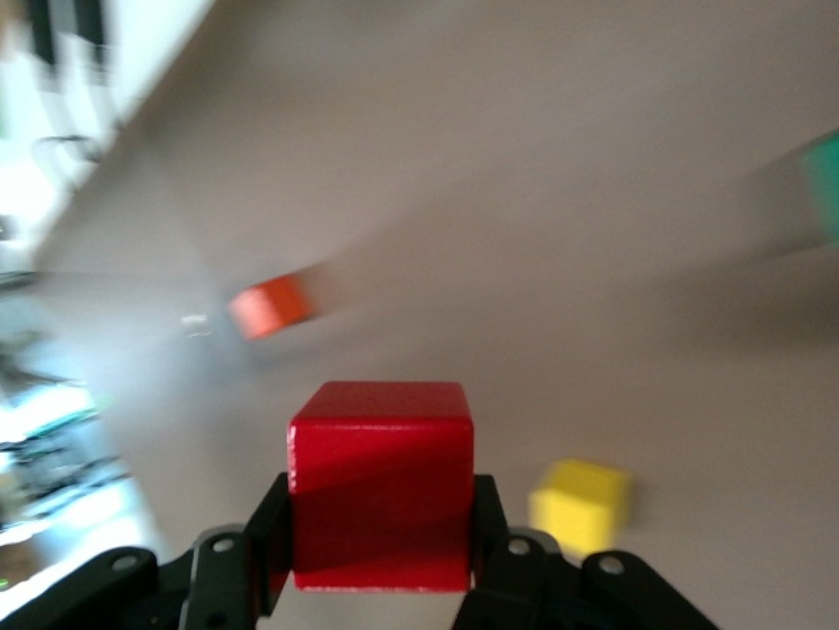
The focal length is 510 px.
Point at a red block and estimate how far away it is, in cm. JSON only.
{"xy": [380, 479], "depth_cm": 13.5}
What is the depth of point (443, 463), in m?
0.13
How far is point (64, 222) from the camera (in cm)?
89.4
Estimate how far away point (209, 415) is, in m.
0.80
